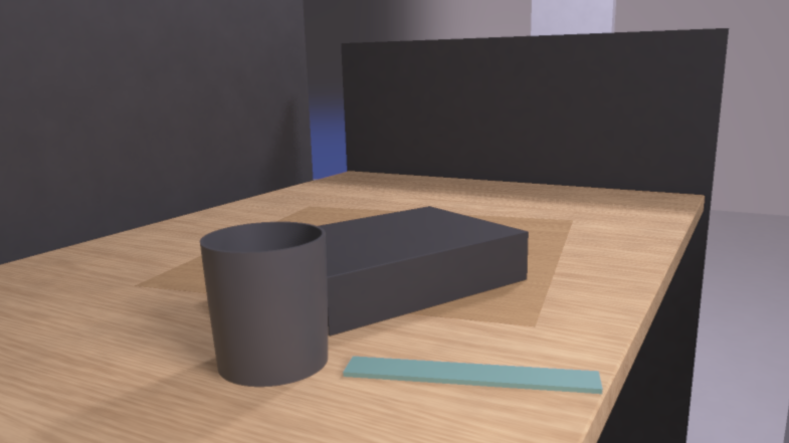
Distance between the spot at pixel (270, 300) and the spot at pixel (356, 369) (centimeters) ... 9 centimetres
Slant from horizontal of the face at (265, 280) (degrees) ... 89°
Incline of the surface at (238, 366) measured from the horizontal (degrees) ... 88°
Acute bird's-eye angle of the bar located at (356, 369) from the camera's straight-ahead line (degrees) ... 78°
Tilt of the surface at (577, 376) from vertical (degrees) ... 90°
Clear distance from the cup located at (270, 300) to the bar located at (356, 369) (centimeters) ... 2 centimetres
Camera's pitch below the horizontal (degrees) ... 13°
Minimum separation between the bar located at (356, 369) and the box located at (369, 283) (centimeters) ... 5 centimetres
